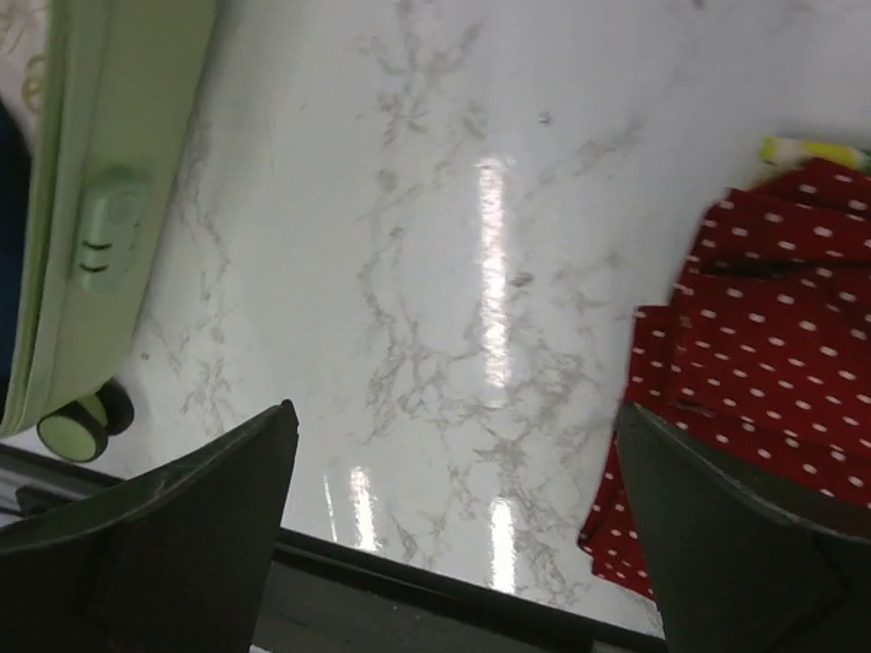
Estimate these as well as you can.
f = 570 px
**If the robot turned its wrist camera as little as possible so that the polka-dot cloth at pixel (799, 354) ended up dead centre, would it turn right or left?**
right

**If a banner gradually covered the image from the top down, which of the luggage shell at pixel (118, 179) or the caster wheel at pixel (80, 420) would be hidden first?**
the luggage shell

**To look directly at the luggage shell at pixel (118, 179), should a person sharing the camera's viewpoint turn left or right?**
left

